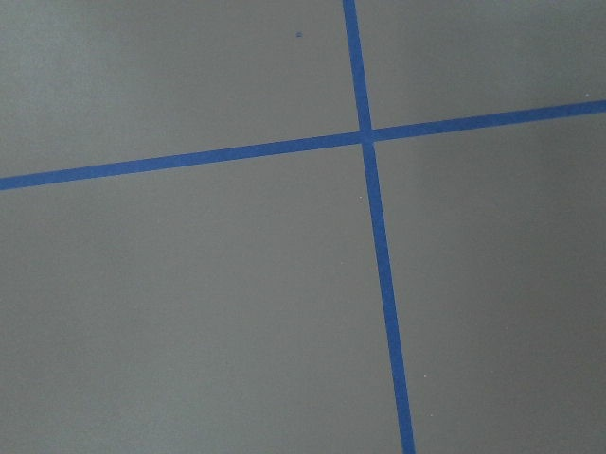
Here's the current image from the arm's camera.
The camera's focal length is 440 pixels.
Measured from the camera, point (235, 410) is 14 in away.
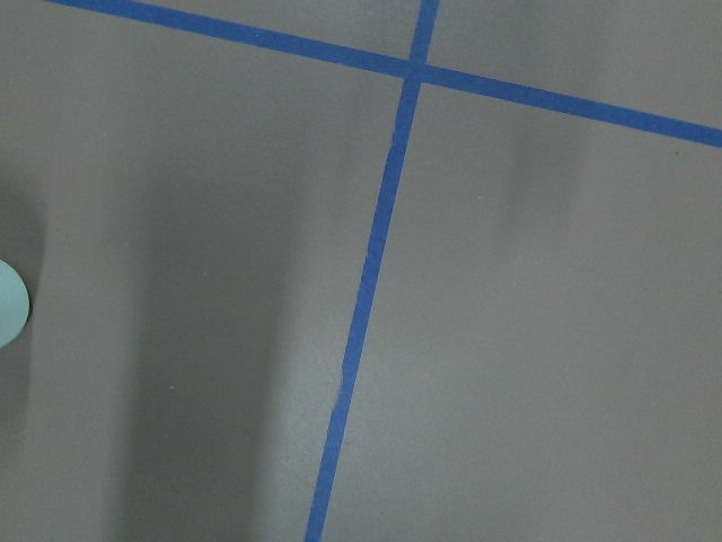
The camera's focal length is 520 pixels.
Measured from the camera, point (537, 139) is 12 in away.
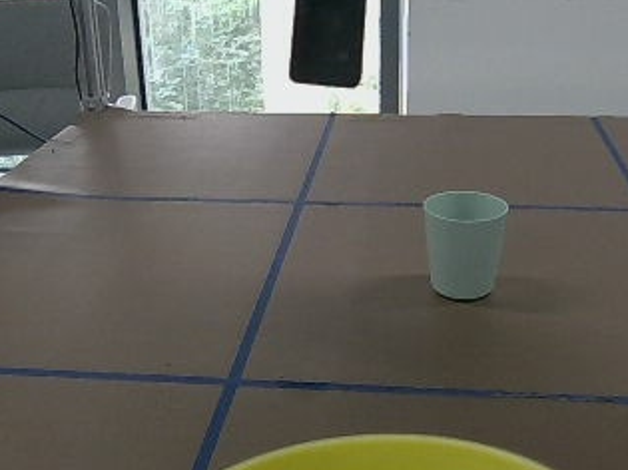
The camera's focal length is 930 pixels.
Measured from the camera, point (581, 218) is 41 in away.
